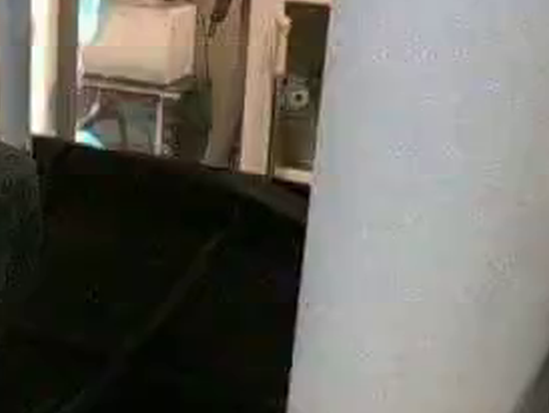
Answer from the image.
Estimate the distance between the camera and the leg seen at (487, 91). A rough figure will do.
0.09 metres
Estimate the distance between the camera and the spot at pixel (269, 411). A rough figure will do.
0.46 metres
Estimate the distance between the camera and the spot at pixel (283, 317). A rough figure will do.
0.56 metres
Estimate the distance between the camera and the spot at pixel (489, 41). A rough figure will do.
0.09 metres
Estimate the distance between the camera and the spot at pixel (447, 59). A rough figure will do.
0.09 metres
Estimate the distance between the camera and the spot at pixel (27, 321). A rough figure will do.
0.51 metres
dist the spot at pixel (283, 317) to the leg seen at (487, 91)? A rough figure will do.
0.48 metres
